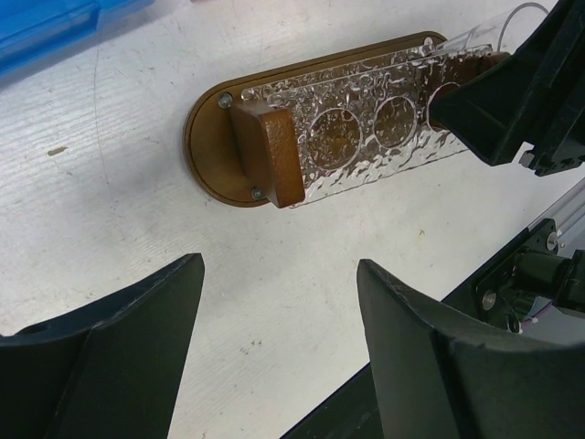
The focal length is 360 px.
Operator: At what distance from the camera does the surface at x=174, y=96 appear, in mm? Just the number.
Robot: 278
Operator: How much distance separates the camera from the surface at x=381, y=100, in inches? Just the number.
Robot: 9.2
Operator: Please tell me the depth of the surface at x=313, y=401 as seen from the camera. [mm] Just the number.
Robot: 396
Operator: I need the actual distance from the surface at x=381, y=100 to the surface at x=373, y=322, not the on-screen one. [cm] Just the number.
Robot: 16.4
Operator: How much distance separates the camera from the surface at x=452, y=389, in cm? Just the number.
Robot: 6.0
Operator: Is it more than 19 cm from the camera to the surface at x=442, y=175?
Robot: Yes.
